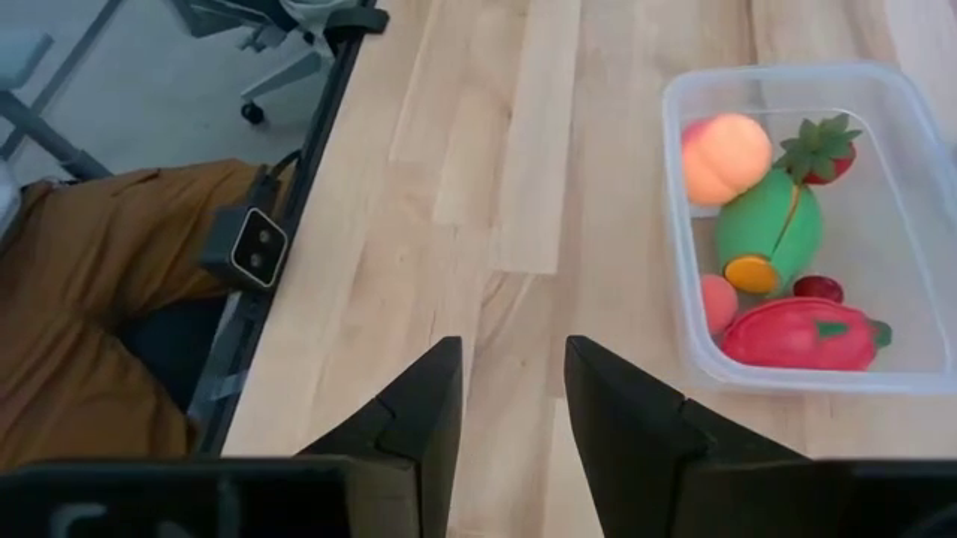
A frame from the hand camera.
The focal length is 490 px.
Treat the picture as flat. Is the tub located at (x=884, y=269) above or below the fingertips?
Above
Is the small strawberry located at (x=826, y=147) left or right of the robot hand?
Right
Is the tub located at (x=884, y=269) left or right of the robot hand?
Right
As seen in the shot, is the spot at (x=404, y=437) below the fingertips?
Yes
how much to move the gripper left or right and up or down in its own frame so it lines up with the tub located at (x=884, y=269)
19.7 cm to the right, then 2.9 cm down
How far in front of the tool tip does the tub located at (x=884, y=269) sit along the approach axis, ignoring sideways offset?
Approximately 13.5 cm
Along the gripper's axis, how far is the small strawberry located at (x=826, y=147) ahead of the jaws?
Approximately 17.6 cm
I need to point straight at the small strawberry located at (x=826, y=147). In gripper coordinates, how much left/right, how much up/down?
18.0 cm to the right, then 2.8 cm up
